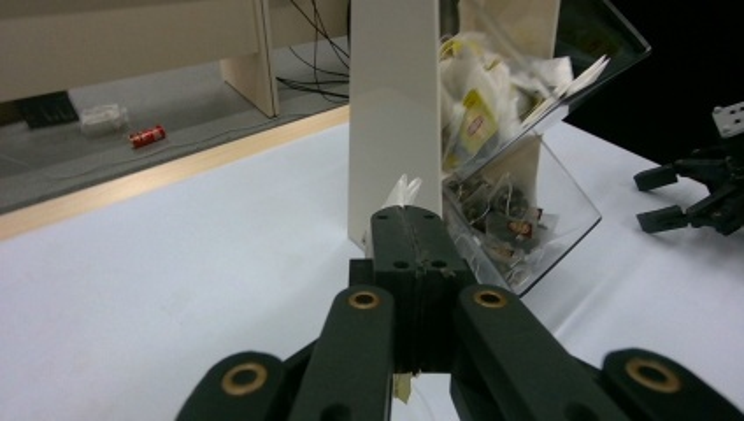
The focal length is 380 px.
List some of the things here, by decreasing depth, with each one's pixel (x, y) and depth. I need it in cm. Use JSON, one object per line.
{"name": "clear plastic container", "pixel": [95, 121], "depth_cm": 165.1}
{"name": "red can", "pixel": [146, 137], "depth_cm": 159.6}
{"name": "clear plastic container", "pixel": [560, 213], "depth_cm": 32.4}
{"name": "clear plastic container", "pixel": [599, 42], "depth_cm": 26.3}

